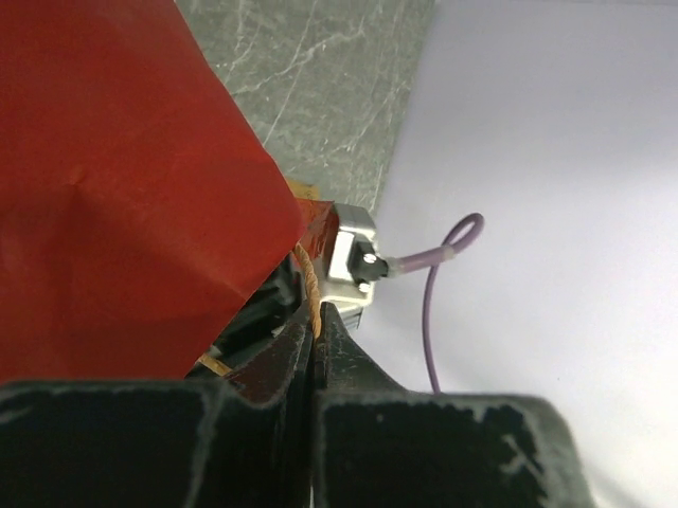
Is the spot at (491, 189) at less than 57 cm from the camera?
No
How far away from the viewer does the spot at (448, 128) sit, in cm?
Looks like 92.1 cm.
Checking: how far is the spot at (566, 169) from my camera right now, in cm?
Somewhere near 80.5 cm.
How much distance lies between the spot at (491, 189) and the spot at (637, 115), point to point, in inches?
11.0 in
